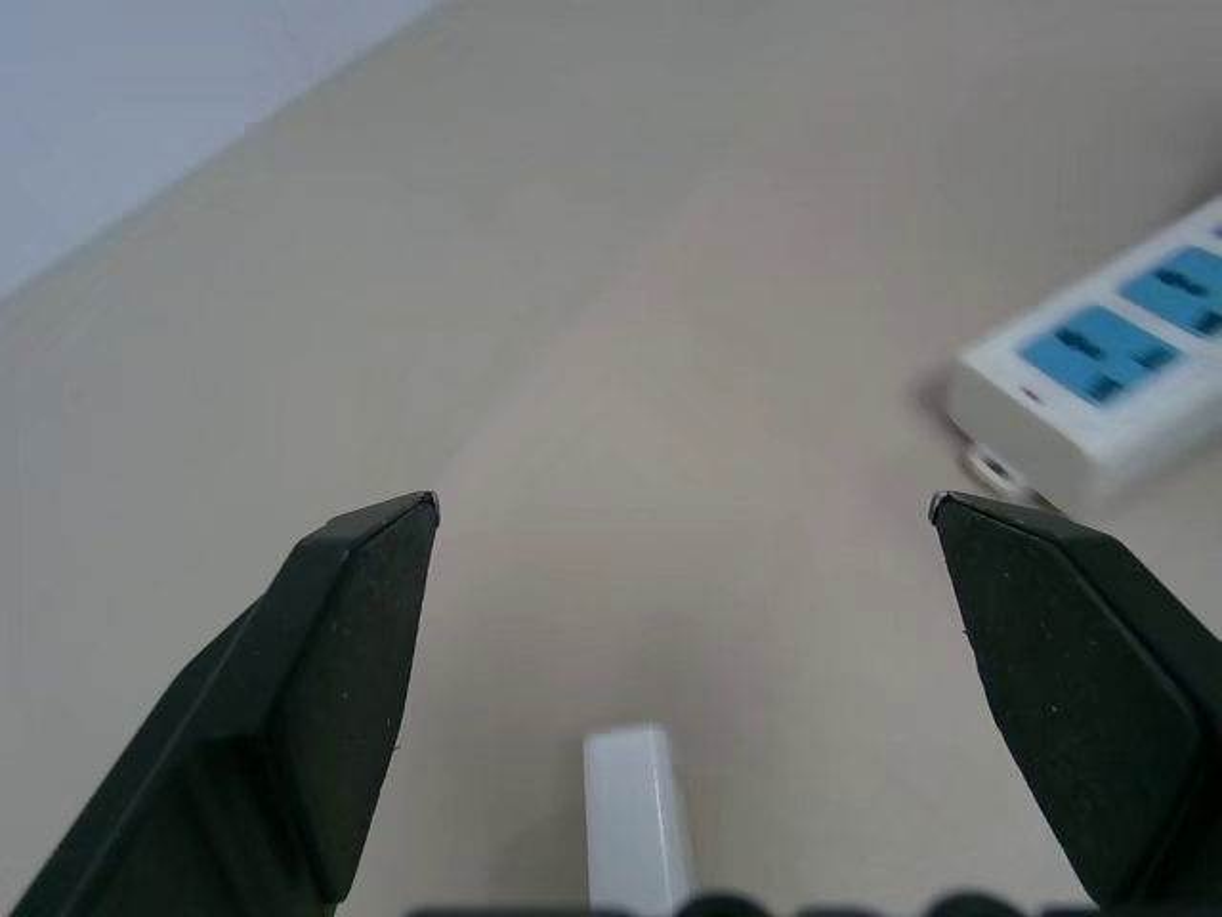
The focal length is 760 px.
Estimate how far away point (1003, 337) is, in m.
0.258
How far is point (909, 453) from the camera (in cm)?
27.5
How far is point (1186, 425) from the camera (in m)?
0.233
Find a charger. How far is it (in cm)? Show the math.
Location: (638, 812)
Opposite edges: (587, 822), (684, 819)
Size in pixels = √((684 - 587)² + (822 - 819)²) = 97 px
Actual size ≈ 2.5 cm
Distance from the camera = focal length · actual size / size in pixels = 760 · 2.5 / 97 = 19.6 cm
